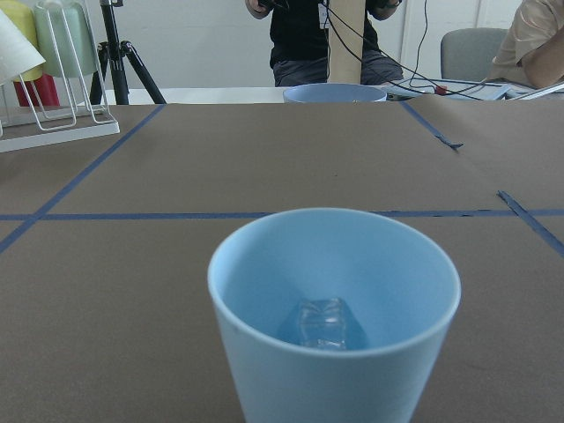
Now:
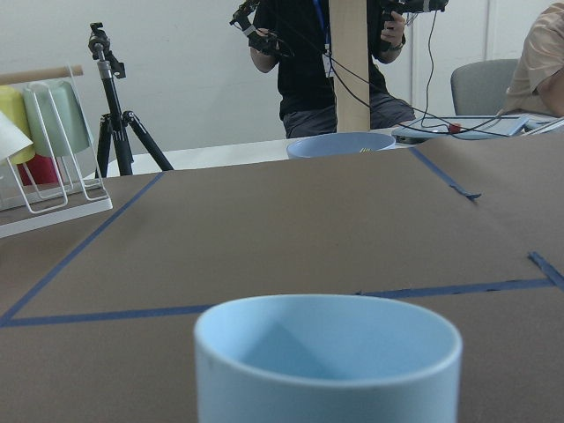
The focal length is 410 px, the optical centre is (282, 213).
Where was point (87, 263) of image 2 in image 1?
[106, 176]
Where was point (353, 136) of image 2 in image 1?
[346, 87]
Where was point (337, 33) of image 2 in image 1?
out of view
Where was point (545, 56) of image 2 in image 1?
[532, 29]
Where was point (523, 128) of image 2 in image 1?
[504, 96]
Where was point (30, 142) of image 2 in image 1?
[43, 60]
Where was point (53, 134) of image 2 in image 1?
[64, 54]
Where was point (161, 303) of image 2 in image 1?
[183, 210]
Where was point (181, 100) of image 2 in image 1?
[166, 38]
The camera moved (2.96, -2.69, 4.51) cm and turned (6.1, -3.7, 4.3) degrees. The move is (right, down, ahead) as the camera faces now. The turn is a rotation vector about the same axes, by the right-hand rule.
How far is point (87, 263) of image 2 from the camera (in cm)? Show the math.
Same point in image 1: (106, 176)
Lens distortion: small
Corrected for the turn = (106, 176) rotated by (-6.1, 3.7, -4.3) degrees = (136, 232)
Shift in x = 136 - 87 = 49 px
Pixels from centre = 136 - 282 = -146 px
Depth = (focal length * move right - pixels from centre * move ahead) / shift = (410 * 2.96 - (-146) * 4.51) / 49 = (1213.6 - (-658.46)) / 49 = 1872.06 / 49 = 38.2 cm
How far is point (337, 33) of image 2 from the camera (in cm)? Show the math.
Same point in image 1: out of view, so can't triangulate
Depth by eye ≈ 113.6 cm
